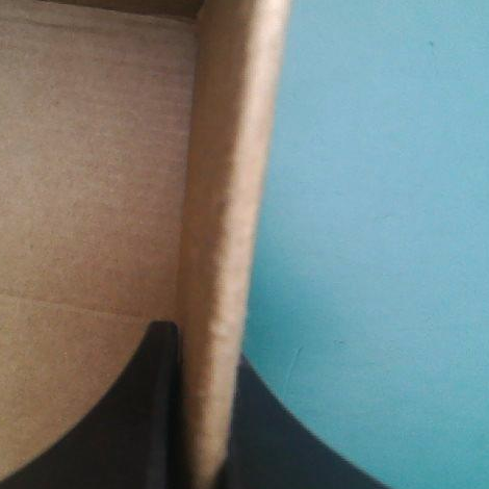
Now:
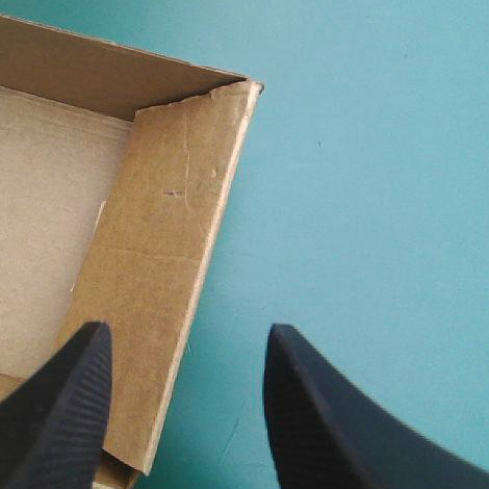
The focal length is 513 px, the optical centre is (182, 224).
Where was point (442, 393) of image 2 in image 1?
out of view
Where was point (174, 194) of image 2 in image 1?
moved
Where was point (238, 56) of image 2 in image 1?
out of view
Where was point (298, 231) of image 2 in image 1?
[398, 209]
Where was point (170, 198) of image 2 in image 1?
moved
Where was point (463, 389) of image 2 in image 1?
out of view
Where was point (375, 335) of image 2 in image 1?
out of view
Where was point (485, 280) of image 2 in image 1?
out of view
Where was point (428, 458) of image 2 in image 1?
on the gripper
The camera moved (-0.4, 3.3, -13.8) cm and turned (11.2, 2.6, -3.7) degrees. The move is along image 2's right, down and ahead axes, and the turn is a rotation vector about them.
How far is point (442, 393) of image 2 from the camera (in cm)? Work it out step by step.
Same point in image 1: out of view, so can't triangulate
Estimated depth ≈ 31.0 cm
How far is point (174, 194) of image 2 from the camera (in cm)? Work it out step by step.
Same point in image 1: it moved, so can't triangulate
Estimated depth ≈ 24.9 cm
